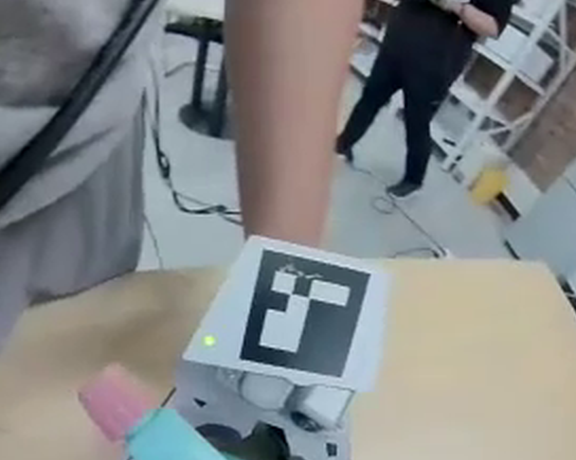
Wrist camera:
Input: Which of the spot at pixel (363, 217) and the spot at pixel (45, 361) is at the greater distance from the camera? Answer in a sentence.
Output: For the spot at pixel (363, 217) versus the spot at pixel (45, 361), the deeper object is the spot at pixel (363, 217).
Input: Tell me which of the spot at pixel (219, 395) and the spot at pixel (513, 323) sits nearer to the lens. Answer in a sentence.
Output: Between the spot at pixel (219, 395) and the spot at pixel (513, 323), the lens is nearest to the spot at pixel (219, 395).
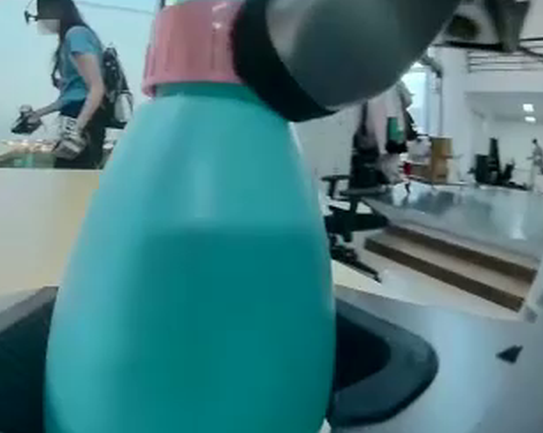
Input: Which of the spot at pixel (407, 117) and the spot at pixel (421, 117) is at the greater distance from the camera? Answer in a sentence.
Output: For the spot at pixel (407, 117) versus the spot at pixel (421, 117), the deeper object is the spot at pixel (421, 117).
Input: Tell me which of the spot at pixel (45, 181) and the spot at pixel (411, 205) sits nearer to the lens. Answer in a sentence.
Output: Between the spot at pixel (45, 181) and the spot at pixel (411, 205), the lens is nearest to the spot at pixel (45, 181).
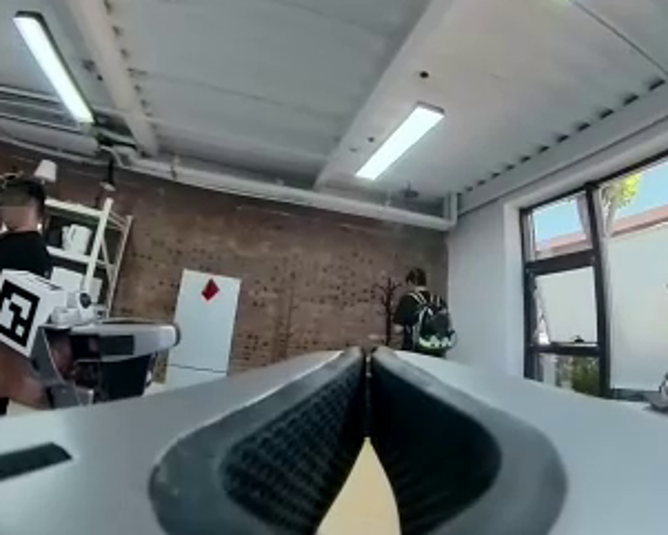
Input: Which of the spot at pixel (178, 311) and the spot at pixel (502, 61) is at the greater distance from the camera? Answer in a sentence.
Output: For the spot at pixel (178, 311) versus the spot at pixel (502, 61), the deeper object is the spot at pixel (178, 311).
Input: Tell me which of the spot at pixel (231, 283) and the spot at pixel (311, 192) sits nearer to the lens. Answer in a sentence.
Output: Between the spot at pixel (231, 283) and the spot at pixel (311, 192), the lens is nearest to the spot at pixel (231, 283).
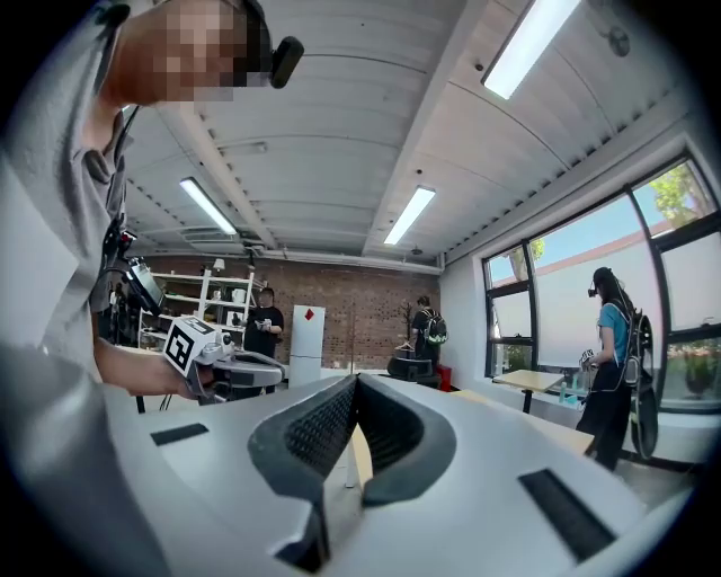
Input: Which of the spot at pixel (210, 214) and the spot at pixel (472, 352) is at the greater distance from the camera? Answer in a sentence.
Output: For the spot at pixel (210, 214) versus the spot at pixel (472, 352), the deeper object is the spot at pixel (472, 352).
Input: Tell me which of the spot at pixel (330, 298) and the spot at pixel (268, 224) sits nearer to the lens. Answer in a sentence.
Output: Between the spot at pixel (330, 298) and the spot at pixel (268, 224), the lens is nearest to the spot at pixel (268, 224).
